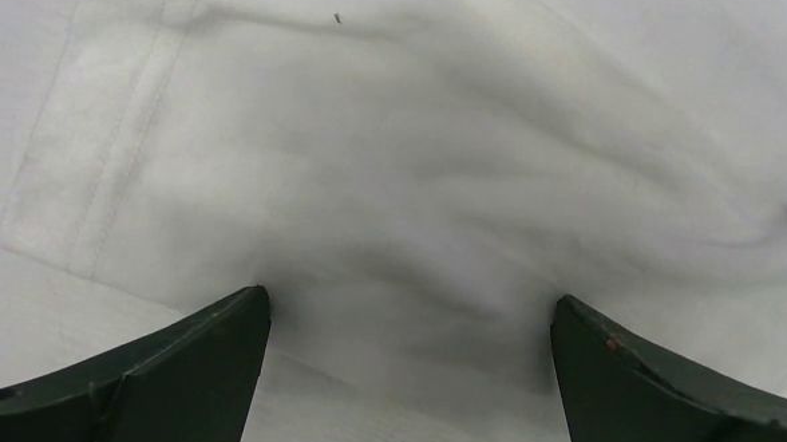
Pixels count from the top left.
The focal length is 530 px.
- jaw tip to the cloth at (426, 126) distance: 0.050 m
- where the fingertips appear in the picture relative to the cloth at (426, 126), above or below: below
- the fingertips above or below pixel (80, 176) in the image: below
